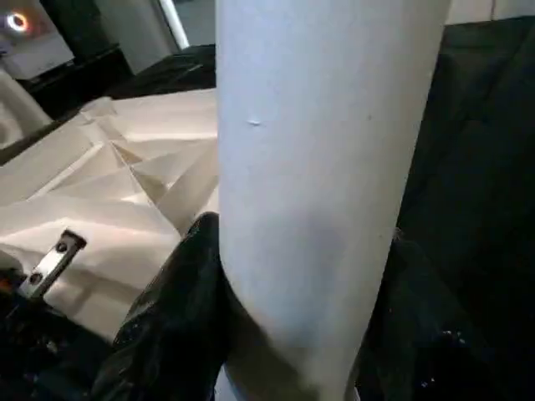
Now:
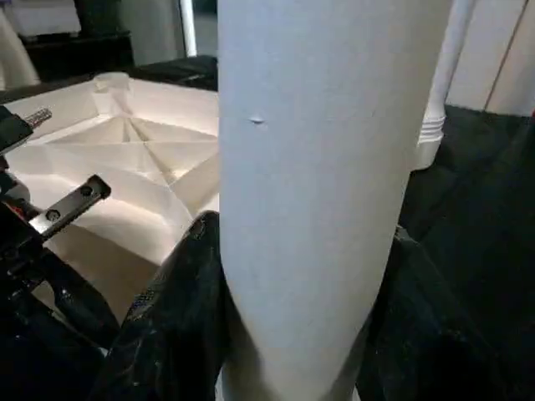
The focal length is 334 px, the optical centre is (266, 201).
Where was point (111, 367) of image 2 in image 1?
on the gripper
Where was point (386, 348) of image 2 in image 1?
on the gripper
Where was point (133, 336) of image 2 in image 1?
on the gripper
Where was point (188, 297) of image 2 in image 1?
on the gripper
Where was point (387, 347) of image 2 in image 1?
on the gripper
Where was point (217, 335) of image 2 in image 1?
on the gripper
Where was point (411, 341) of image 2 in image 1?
on the gripper
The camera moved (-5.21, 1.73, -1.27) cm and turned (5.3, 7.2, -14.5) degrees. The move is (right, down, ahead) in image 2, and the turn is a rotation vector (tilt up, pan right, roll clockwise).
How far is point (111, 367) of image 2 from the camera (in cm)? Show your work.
Same point in image 1: it moves with the camera, so can't triangulate
Depth ≈ 5.2 cm
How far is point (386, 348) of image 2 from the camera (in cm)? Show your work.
Same point in image 1: it moves with the camera, so can't triangulate
Depth ≈ 7.6 cm
